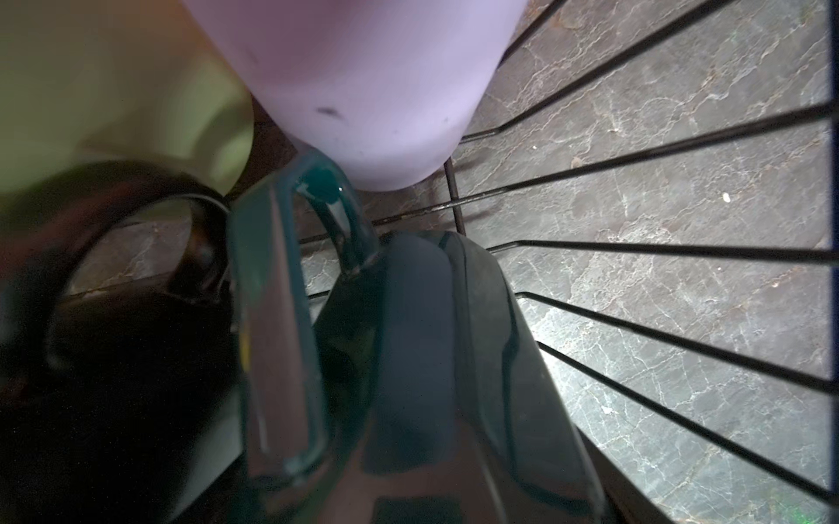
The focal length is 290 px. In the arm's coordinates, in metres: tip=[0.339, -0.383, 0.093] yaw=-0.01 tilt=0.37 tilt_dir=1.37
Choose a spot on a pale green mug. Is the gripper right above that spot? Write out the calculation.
Pale green mug: at (114, 90)
Spot straight below the gripper: (407, 337)
Gap right in the image ≈ -0.072 m
Gap up in the image ≈ 0.090 m
Image right, in the arm's axes = (cos(yaw), sin(yaw)) = (cos(-0.01), sin(-0.01)) = (1.000, -0.010)
Image up, in the arm's axes = (-sin(yaw), cos(yaw)) = (0.010, 1.000)
Move = gap right × image right + gap up × image up = -0.072 × (1.000, -0.010) + 0.090 × (0.010, 1.000) = (-0.071, 0.091) m
Target = tip + move = (0.339, -0.383) + (-0.071, 0.091) = (0.268, -0.292) m
Distance to move = √((-0.071)² + 0.091²) = 0.115 m
Lined up (within 0.02 m)? 0.115 ≥ 0.02, so no
